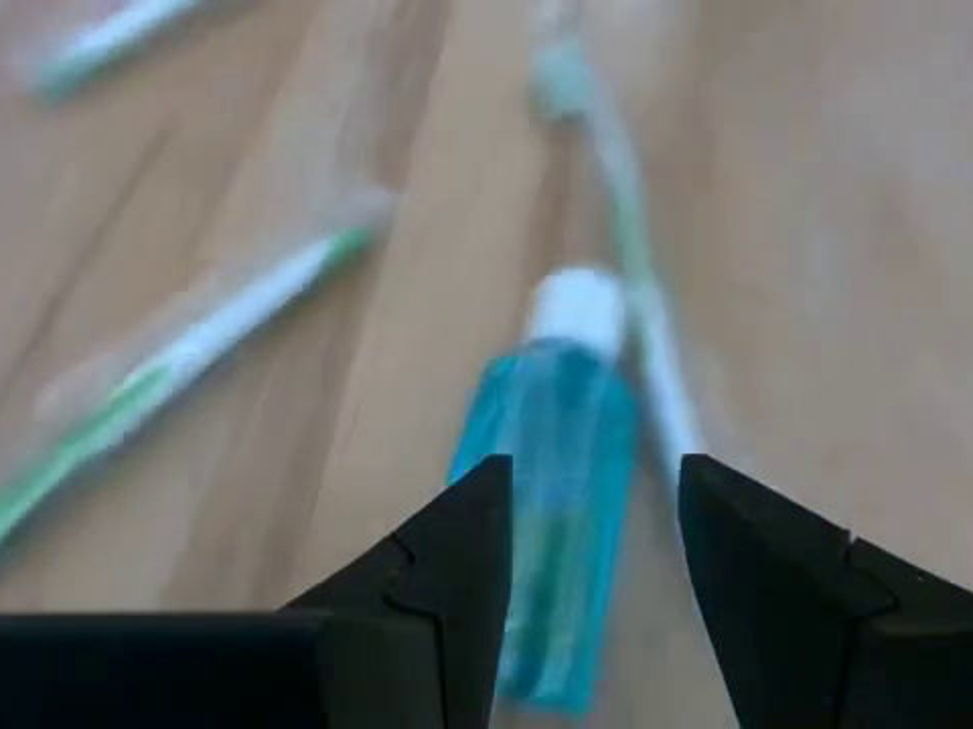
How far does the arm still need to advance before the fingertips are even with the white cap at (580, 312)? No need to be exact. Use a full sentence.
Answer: In the gripper's forward direction, the gap from the tips to the white cap at (580, 312) measures 5 cm.
